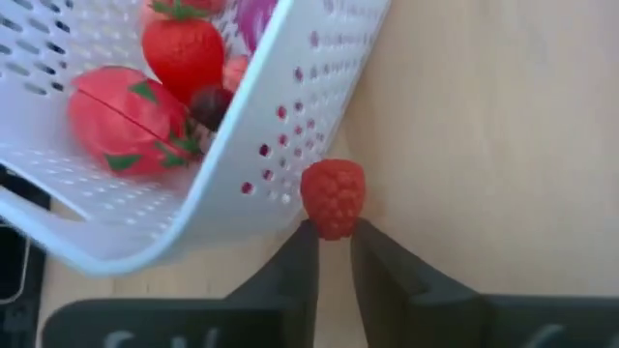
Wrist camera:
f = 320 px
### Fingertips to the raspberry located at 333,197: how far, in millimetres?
17 millimetres

